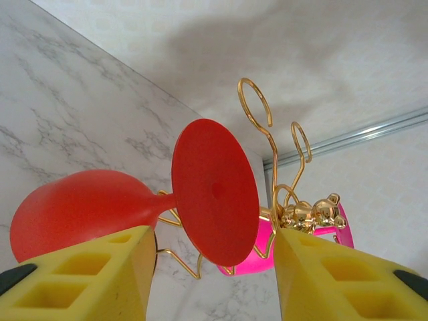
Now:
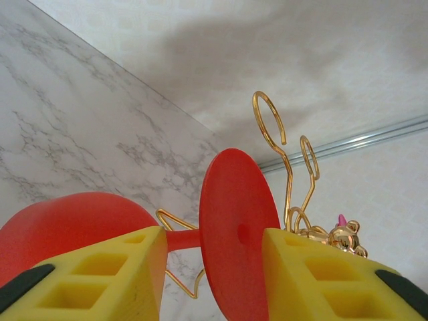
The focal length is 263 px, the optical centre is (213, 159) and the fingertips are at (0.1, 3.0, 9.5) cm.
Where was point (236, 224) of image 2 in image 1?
[211, 184]
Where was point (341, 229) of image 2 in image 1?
[323, 202]
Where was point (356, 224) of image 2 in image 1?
[337, 196]
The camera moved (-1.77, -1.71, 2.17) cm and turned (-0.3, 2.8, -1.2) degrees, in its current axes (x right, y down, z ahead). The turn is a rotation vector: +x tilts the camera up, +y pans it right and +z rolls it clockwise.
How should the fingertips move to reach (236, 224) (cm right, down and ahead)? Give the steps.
Same point in image 1: (211, 184)
Lens distortion: small
Corrected for the turn = (211, 184) rotated by (0.3, -2.8, 1.2) degrees = (198, 182)
Parallax in y = 182 - 224 = -42 px
Pixels from centre = 182 - 159 = 23 px
Depth = (focal length * move down - pixels from centre * move ahead) / parallax = (263 * (-1.71) - 23 * 2.17) / (-42) = (-449.73 - 49.91) / (-42) = -499.64 / (-42) = 11.9 cm
Right of the camera = (x - centre x) * depth / focal length = (236 - 213) * 11.9 / 263 = 1.0 cm
Down from the camera = (y - centre y) * depth / focal length = (224 - 159) * 11.9 / 263 = 2.9 cm
Offset = (right, down, depth) - fingertips = (1.0, 2.9, 11.9) - (0.1, 3.0, 9.5) = (0.9, -0.1, 2.4) cm
Between the fingers? no
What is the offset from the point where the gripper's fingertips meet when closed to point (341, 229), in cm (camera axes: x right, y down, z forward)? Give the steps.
Same point in image 1: (323, 202)
Lens distortion: small
Corrected for the turn = (323, 202) rotated by (0.3, -2.8, 1.2) degrees = (307, 202)
Parallax in x = 307 - 341 = -34 px
Pixels from centre = 307 - 213 = 94 px
Depth = (focal length * move right - pixels from centre * move ahead) / parallax = (263 * (-1.77) - 94 * 2.17) / (-34) = (-465.51 - 203.98) / (-34) = -669.49 / (-34) = 19.7 cm
Right of the camera = (x - centre x) * depth / focal length = (341 - 213) * 19.7 / 263 = 9.6 cm
Down from the camera = (y - centre y) * depth / focal length = (229 - 159) * 19.7 / 263 = 5.2 cm
Offset = (right, down, depth) - fingertips = (9.6, 5.2, 19.7) - (0.1, 3.0, 9.5) = (9.5, 2.2, 10.2) cm
Between the fingers? no
